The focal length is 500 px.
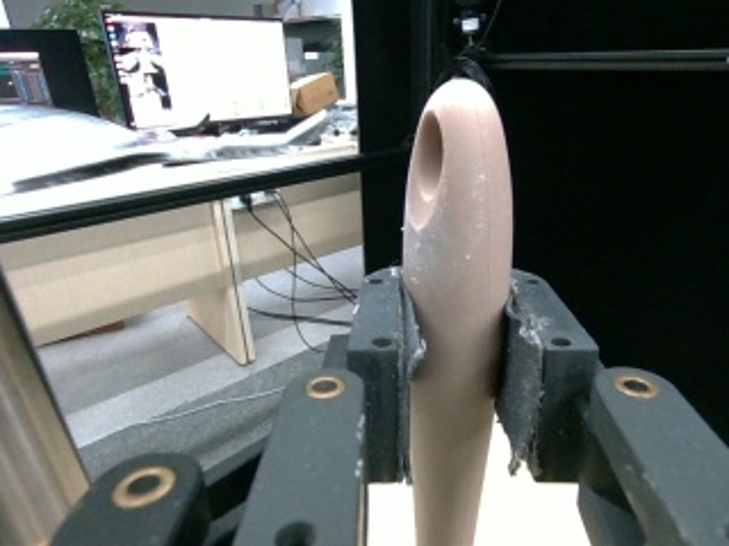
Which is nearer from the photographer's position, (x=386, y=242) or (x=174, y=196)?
(x=174, y=196)

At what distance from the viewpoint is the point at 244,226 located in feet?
5.595

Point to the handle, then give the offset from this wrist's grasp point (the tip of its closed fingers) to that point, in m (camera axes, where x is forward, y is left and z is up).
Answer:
(456,228), offset (-0.024, 0.003, 0.016)

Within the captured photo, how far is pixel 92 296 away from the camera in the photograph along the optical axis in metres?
1.521

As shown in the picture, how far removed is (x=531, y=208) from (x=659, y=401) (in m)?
1.304

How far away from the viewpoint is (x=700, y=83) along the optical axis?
919 millimetres

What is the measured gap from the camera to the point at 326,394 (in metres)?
0.071

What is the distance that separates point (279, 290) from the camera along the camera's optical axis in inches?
93.00

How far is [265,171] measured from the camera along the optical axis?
1.180 meters

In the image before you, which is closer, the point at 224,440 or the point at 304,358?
the point at 224,440

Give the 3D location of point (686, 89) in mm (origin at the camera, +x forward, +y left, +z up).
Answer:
(940, -652, 372)

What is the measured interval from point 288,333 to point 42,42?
4.222 ft

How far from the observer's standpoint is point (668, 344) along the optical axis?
110.5 centimetres

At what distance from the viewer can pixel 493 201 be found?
8.7cm

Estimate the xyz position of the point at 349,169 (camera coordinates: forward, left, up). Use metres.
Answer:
(1.299, 0.036, 0.270)

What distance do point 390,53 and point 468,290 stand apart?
1.388m

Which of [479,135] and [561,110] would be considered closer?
[479,135]

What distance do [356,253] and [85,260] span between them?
1.307 meters
